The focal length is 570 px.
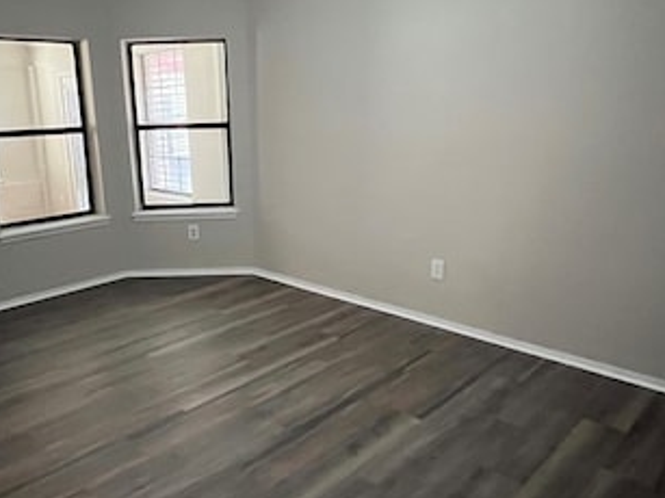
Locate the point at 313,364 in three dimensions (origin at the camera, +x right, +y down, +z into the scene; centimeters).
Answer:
(-13, 65, 325)

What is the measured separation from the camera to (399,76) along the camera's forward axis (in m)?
3.67

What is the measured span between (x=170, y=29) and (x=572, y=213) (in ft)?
10.4

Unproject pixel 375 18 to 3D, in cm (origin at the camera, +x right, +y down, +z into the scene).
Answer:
(25, -150, 369)

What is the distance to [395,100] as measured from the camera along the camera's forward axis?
3.73 meters

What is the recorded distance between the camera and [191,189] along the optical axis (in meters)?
6.83

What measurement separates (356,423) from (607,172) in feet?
5.86

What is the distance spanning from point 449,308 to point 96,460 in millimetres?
2321

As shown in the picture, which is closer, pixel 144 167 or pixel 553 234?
pixel 553 234

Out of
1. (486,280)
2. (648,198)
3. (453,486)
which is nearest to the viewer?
(453,486)

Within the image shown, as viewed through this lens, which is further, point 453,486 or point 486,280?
point 486,280

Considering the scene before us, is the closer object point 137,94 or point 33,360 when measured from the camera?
point 33,360

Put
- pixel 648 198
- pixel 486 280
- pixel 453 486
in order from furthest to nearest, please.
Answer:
1. pixel 486 280
2. pixel 648 198
3. pixel 453 486

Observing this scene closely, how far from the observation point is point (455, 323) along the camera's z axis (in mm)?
3780

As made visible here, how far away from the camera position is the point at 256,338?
359 centimetres

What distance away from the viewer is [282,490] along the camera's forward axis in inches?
87.2

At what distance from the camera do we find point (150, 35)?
14.1 feet

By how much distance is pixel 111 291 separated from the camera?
175 inches

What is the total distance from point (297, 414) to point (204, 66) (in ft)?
15.6

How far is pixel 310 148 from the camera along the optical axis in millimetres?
4271

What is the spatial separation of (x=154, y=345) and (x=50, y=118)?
16.3ft

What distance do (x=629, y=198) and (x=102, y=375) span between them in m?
2.90

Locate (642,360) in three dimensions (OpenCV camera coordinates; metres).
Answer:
(1.55, 0.56, 3.14)
